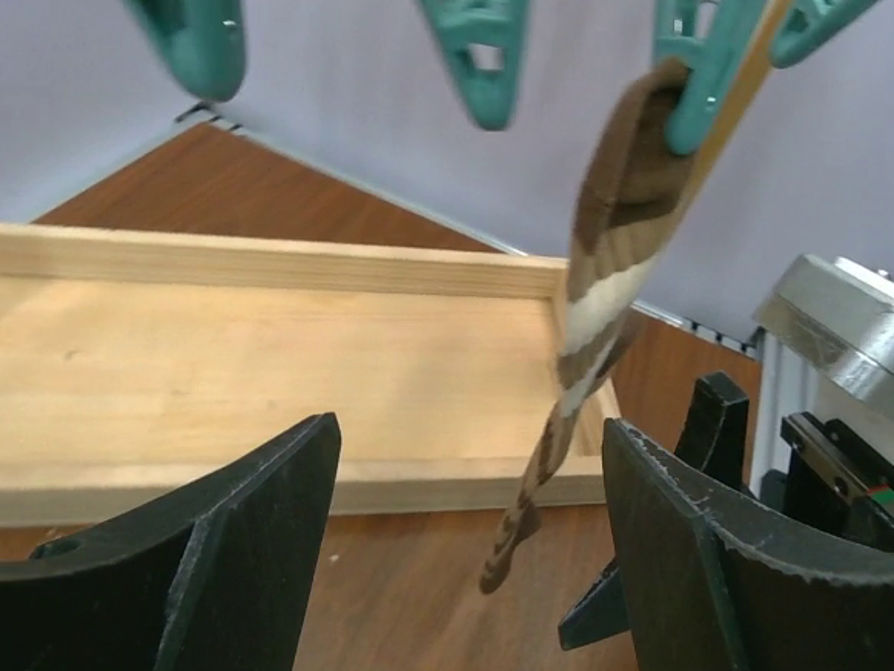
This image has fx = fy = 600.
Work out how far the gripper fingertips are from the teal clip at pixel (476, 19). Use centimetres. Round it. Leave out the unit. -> 9
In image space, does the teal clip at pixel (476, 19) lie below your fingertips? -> no
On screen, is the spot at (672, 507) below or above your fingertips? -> below
